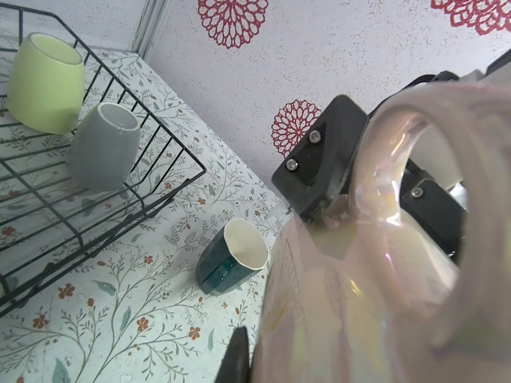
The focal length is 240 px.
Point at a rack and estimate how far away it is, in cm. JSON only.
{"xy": [21, 224], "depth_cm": 29.5}
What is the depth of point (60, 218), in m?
0.31
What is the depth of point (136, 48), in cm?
75.0
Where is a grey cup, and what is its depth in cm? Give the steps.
Location: (100, 158)
Edges: (88, 188), (122, 106)
Size in the image = √((122 - 88)² + (188 - 106)²) = 89 px
True size ≈ 12.2 cm
Depth = focal length · true size / size in the image = 240 · 12.2 / 89 = 32.9 cm
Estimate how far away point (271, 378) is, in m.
0.06
